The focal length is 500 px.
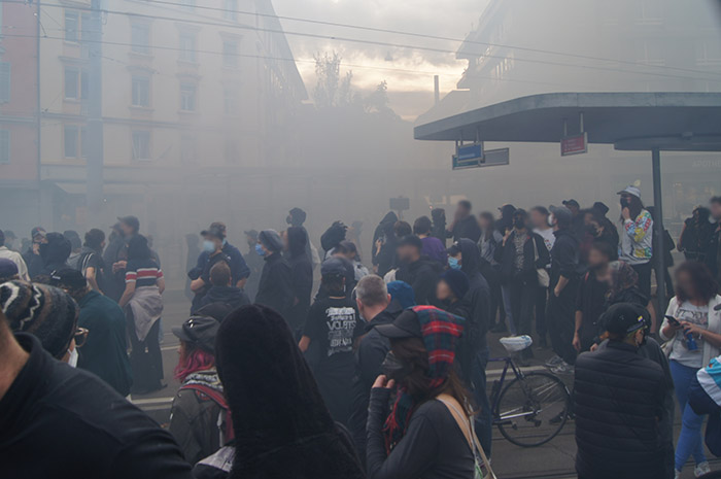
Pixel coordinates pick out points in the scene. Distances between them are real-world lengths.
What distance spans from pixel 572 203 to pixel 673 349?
5031 millimetres

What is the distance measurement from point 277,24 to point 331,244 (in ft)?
132

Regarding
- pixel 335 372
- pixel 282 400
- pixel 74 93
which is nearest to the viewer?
pixel 282 400

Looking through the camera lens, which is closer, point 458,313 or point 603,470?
point 603,470

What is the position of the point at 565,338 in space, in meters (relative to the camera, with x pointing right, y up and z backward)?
(2.61, -1.26, -6.39)

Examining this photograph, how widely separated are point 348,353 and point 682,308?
2.81 meters

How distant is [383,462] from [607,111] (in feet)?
20.9

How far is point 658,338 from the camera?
23.1ft

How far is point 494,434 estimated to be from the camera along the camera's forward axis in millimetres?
5168

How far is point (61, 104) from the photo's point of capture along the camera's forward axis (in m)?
30.0

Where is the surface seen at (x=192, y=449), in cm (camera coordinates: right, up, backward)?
(-79, -98, -235)

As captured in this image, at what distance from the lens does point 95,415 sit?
1.08m

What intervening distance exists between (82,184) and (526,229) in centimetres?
2868

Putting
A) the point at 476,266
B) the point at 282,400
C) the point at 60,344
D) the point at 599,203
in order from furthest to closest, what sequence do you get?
1. the point at 599,203
2. the point at 476,266
3. the point at 60,344
4. the point at 282,400

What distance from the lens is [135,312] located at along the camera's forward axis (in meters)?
6.04

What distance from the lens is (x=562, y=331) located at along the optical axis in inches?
255

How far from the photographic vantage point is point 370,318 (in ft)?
11.8

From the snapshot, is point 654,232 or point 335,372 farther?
point 654,232

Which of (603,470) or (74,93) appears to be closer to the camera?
(603,470)

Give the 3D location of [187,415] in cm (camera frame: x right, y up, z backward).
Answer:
(-81, -83, -236)

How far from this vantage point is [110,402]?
1.13 meters

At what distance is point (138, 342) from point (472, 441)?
5.22 m

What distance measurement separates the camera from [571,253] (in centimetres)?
659
